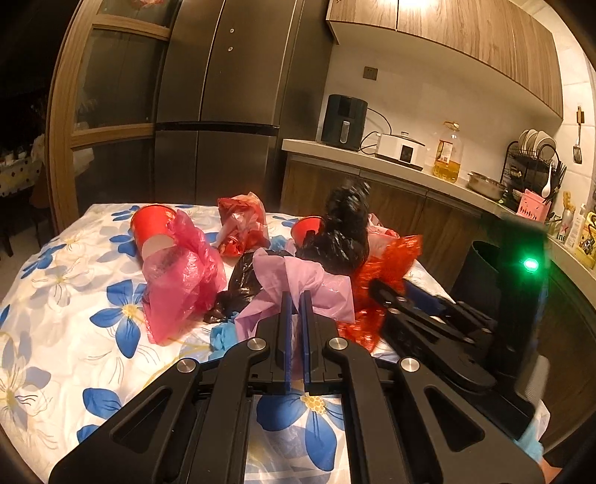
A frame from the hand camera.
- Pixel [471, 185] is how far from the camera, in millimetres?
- Roughly 1032 millimetres
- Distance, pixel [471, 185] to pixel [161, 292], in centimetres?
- Roughly 148.2 centimetres
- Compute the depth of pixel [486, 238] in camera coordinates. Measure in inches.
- Roughly 30.1 inches
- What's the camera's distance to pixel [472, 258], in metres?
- Roughly 0.347 metres
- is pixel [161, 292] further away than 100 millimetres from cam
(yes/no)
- Yes
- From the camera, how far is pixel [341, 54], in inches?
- Roughly 42.9 inches
